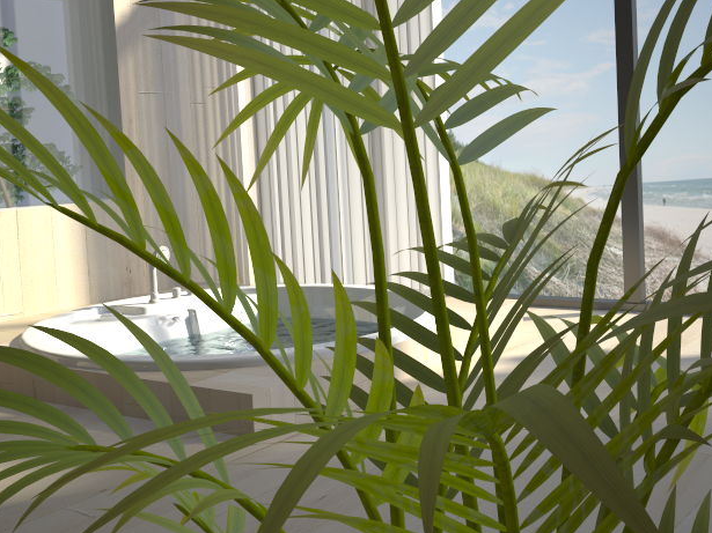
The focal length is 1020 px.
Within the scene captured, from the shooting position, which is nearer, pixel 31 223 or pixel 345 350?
pixel 345 350

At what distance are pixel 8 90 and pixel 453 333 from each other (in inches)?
85.3

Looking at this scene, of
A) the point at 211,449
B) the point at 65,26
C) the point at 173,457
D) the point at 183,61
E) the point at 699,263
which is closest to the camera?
the point at 211,449

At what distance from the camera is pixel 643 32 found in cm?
1385

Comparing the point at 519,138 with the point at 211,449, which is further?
the point at 519,138

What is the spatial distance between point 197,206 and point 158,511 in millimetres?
3024

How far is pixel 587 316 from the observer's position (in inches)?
21.8

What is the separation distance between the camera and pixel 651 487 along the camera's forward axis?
0.55 metres

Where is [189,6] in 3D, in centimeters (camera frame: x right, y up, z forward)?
(-9, 14, 55)

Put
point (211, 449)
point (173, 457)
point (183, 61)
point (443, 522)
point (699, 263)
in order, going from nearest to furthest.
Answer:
1. point (211, 449)
2. point (443, 522)
3. point (173, 457)
4. point (183, 61)
5. point (699, 263)

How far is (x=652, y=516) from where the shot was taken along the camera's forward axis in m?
2.16

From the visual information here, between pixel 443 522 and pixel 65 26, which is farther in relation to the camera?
pixel 65 26

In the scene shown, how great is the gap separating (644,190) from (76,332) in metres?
11.4

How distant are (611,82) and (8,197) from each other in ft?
36.4

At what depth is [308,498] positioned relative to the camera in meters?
2.36

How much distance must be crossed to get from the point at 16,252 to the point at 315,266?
5.14 ft

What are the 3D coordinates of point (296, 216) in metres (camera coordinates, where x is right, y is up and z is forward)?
(-0.31, 0.26, 5.34)

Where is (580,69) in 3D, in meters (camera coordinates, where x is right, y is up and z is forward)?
(3.08, 2.70, 14.04)

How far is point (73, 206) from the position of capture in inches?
180

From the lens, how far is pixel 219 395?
2.91 meters

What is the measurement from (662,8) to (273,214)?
4.87 metres

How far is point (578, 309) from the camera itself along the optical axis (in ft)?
15.1

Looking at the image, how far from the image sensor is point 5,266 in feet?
14.1
